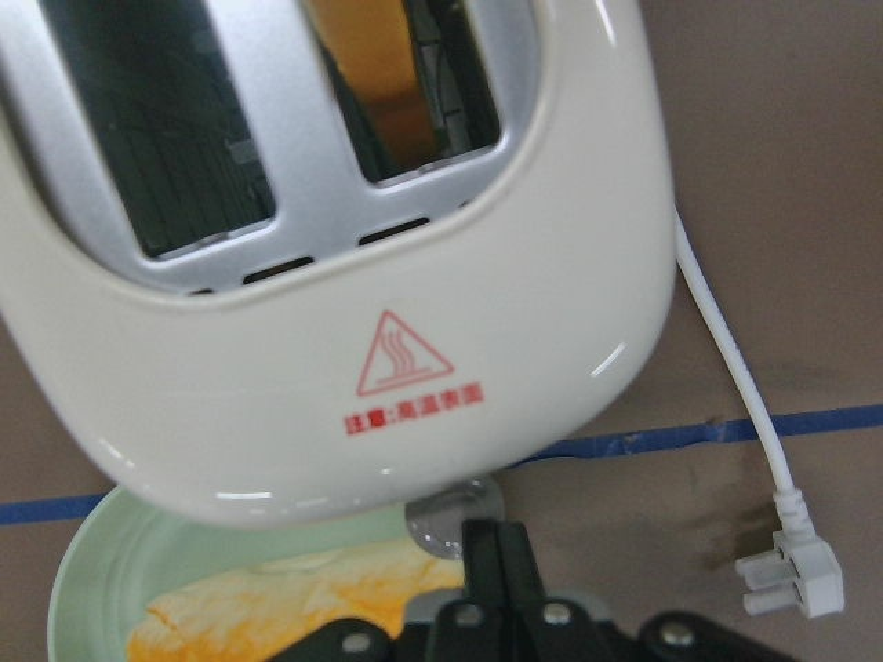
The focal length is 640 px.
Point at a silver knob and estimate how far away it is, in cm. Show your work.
Position in the image: (444, 524)
Edge pixels: (413, 539), (502, 503)
Apparent size = sqrt((502 - 413)^2 + (539 - 503)^2) = 96 px
Real size ≈ 2.2 cm
Depth = focal length * real size / apparent size = 640 * 2.2 / 96 = 14.7 cm
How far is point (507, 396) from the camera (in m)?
0.116
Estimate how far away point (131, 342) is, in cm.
11.3
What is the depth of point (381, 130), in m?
0.126
